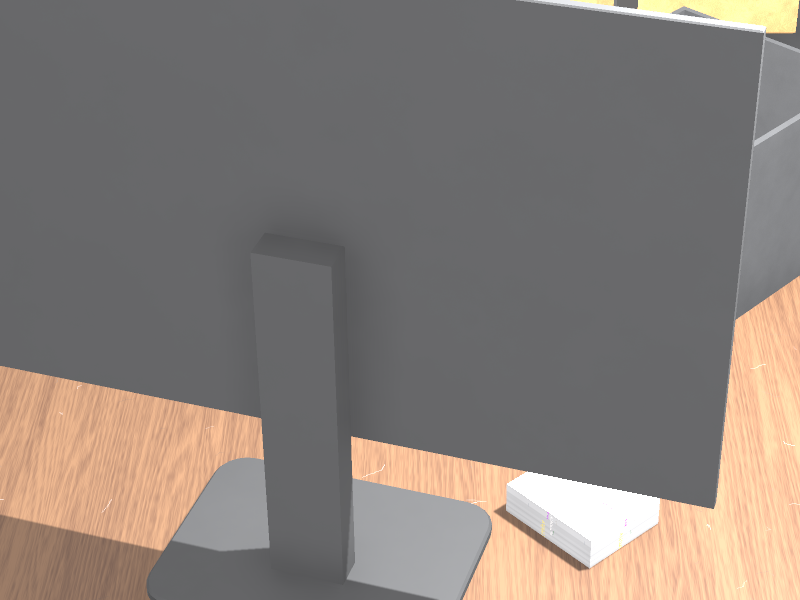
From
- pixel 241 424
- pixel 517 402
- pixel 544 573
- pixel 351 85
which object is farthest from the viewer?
pixel 241 424

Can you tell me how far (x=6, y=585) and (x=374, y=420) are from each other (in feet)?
0.993

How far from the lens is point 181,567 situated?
138.5cm

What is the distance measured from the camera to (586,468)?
1273 millimetres

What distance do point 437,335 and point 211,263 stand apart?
15.9cm

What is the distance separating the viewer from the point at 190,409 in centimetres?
155.5

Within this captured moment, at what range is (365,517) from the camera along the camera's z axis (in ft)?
4.685

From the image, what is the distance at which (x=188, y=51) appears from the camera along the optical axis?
1194 millimetres

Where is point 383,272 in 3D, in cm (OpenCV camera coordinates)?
(-1.1, -1.8, 123.9)

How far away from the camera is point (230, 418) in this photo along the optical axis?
60.81 inches

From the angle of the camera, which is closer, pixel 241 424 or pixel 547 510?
pixel 547 510

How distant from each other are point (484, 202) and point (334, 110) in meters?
0.108

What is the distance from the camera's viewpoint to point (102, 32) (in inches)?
47.51

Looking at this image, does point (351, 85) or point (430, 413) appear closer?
point (351, 85)

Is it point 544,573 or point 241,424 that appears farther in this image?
point 241,424

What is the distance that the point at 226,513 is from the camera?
143.3 centimetres

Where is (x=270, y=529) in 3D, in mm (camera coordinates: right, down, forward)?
(-91, 162, 1361)

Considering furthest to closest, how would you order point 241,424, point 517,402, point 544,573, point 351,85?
point 241,424 > point 544,573 > point 517,402 > point 351,85

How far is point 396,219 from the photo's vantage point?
1212 mm

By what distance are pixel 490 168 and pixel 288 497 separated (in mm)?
305

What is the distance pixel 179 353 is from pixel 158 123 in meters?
0.181

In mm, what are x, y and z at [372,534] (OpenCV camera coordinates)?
(-20, 172, 1412)

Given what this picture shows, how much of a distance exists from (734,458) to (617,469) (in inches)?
10.19
